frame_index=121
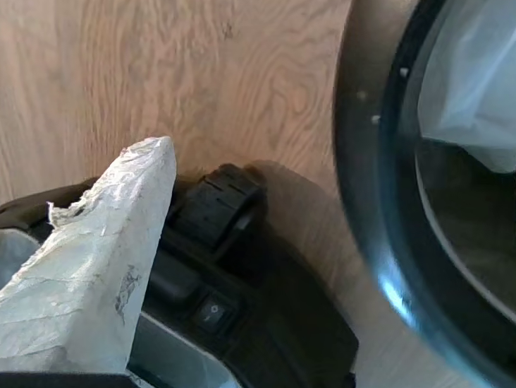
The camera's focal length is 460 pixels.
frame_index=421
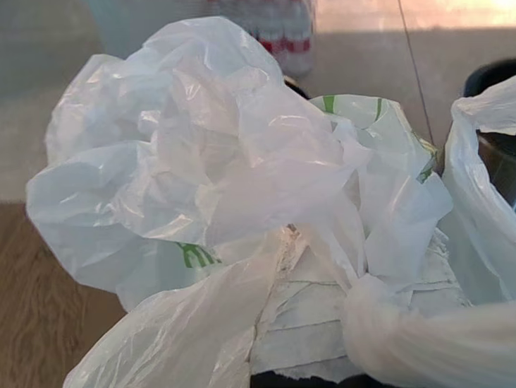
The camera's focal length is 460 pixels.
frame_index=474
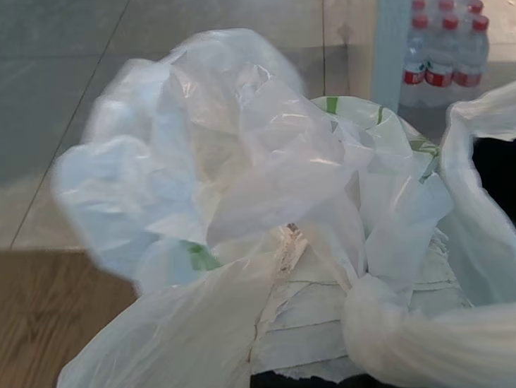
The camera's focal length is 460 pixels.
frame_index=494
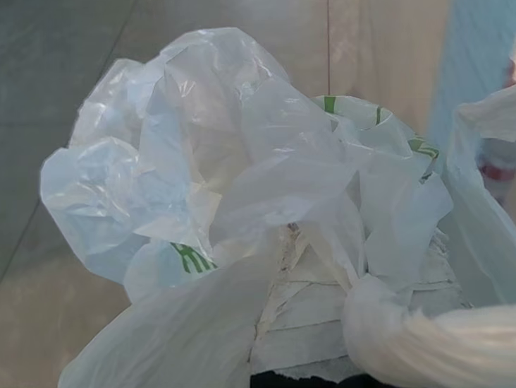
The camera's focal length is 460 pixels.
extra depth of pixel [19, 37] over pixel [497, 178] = 0.633 metres
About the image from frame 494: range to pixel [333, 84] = 1.137 metres
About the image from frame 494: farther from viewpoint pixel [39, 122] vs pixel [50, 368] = pixel [39, 122]
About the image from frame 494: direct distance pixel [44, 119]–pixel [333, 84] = 0.724 metres
